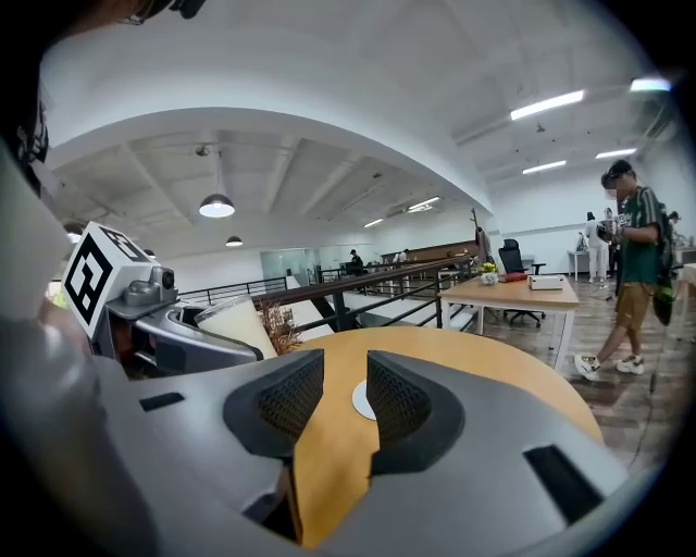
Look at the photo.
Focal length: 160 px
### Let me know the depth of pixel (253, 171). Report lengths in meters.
Roughly 3.240 m from the viewpoint.

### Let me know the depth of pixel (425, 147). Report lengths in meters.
Roughly 1.769 m from the viewpoint.

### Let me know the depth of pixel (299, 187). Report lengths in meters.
Roughly 4.414 m from the viewpoint.

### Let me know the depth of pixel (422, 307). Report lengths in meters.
Roughly 1.531 m from the viewpoint.

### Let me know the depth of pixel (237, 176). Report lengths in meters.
Roughly 3.256 m from the viewpoint.

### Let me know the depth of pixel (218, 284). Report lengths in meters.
Roughly 4.666 m from the viewpoint.

